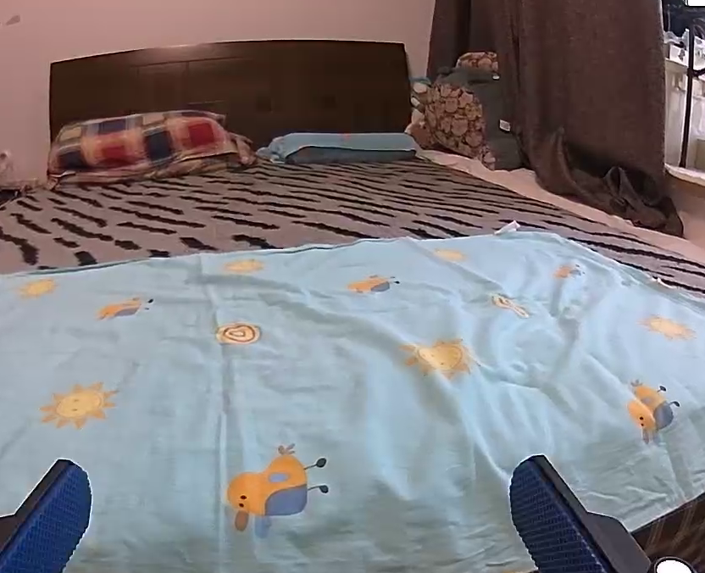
**How far is the surface at (482, 191) from where the picture was taken, in centimeters? Digits only.**
135

**How far is the surface at (495, 86) from where the picture was taken, in centimeters? Digits only.**
175

**How far is the surface at (169, 75) from where the picture was taken, in centimeters? Digits only.**
187

